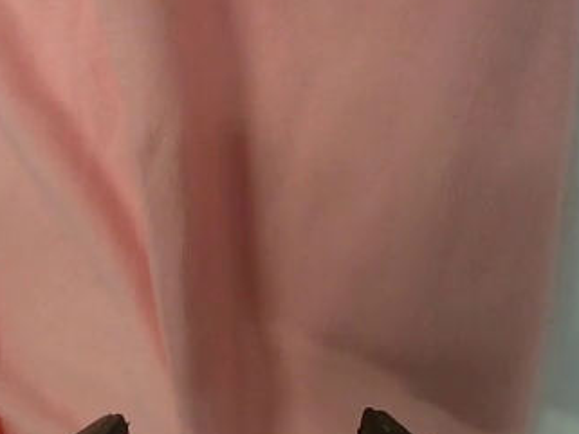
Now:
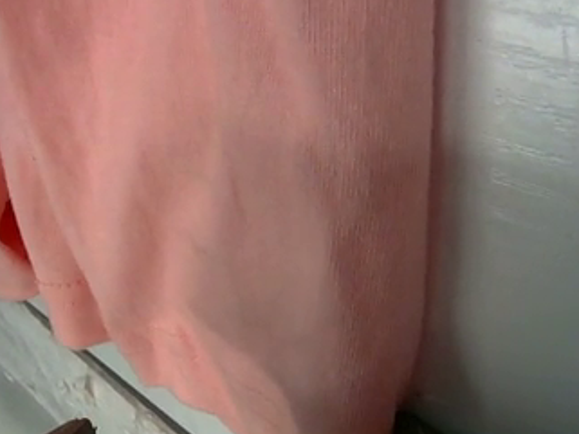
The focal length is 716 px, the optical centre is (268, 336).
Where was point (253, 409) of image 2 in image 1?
out of view
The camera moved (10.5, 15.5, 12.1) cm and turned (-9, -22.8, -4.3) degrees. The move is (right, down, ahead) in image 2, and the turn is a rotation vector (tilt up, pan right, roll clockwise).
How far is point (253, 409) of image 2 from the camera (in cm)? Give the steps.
Same point in image 1: out of view, so can't triangulate
Depth ≈ 15.6 cm
